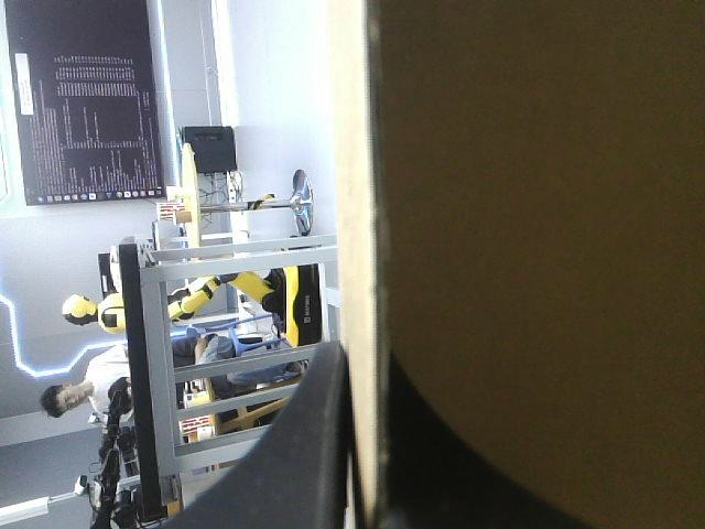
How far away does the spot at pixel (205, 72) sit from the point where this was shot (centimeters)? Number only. 546.6
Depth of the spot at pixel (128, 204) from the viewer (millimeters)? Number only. 5366
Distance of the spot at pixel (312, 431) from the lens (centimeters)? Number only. 8.1
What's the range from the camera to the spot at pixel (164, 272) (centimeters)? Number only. 161.1
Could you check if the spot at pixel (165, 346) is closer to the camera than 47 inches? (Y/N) N
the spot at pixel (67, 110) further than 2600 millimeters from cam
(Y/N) Y
